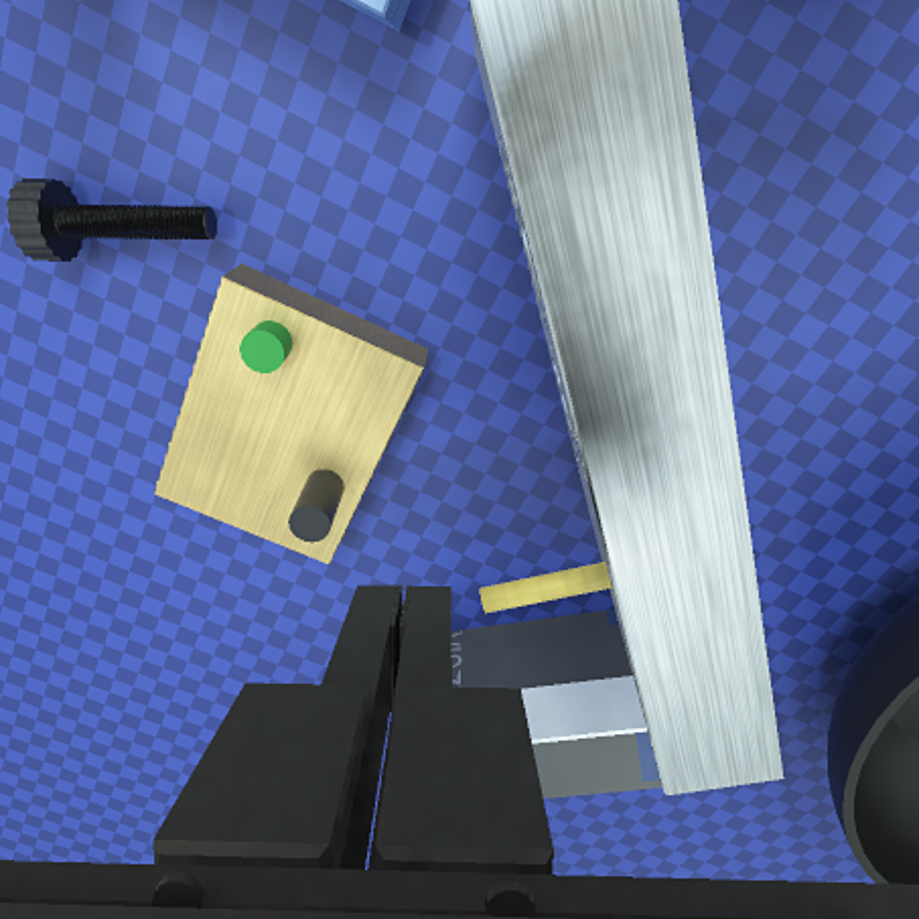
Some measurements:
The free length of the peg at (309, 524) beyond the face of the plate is 2.4 cm.
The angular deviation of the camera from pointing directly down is 28 deg.
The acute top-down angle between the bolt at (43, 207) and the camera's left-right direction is 1 deg.
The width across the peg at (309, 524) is 1.3 cm.
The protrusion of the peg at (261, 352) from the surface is 1.0 cm.
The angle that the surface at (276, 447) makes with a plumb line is 90 deg.
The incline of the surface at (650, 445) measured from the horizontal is 0 deg.
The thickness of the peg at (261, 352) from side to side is 1.3 cm.
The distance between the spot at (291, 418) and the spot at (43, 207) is 9.4 cm.
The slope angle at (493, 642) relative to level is 90 deg.
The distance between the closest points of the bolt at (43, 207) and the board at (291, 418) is 1.0 cm.
